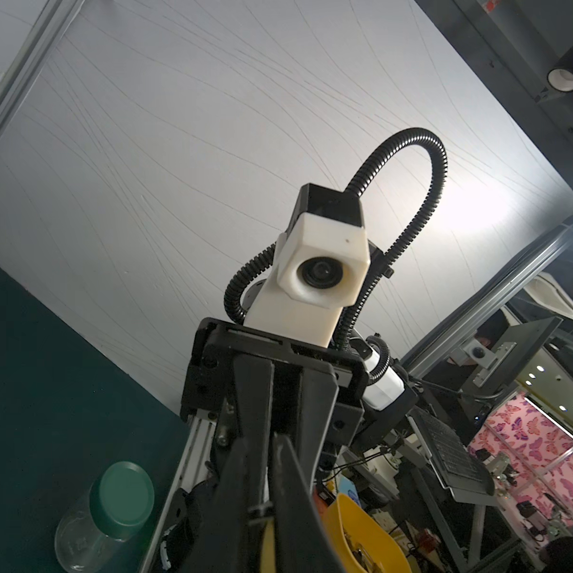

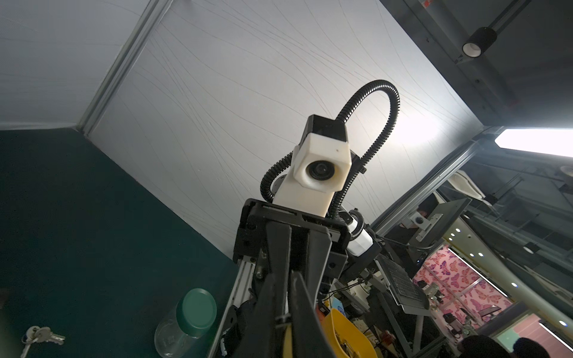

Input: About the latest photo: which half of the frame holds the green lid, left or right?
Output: Left
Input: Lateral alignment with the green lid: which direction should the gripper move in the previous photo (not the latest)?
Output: Left
